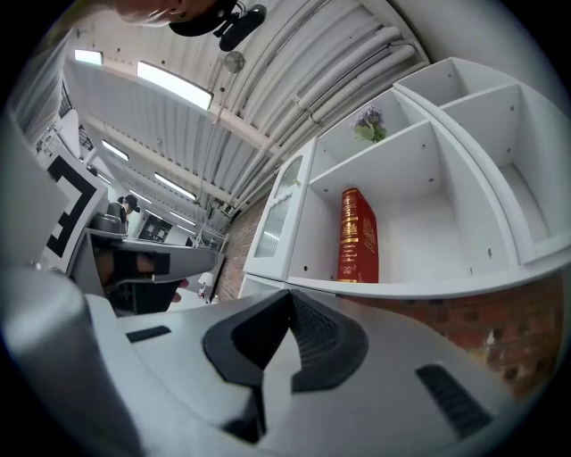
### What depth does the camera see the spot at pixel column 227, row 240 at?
3.20 m

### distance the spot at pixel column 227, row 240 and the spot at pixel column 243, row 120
2.63 m

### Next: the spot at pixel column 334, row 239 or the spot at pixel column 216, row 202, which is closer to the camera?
the spot at pixel column 334, row 239

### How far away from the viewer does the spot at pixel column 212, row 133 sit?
1.65 m

